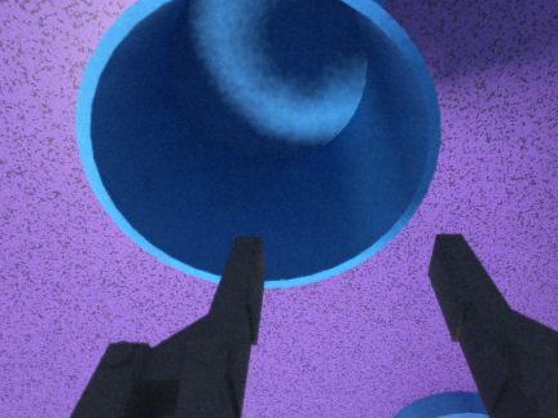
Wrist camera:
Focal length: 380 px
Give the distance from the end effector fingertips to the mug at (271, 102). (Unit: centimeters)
8.7 centimeters
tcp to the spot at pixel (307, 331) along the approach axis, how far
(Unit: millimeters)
88 millimeters
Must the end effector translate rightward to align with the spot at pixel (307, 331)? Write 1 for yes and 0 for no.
0
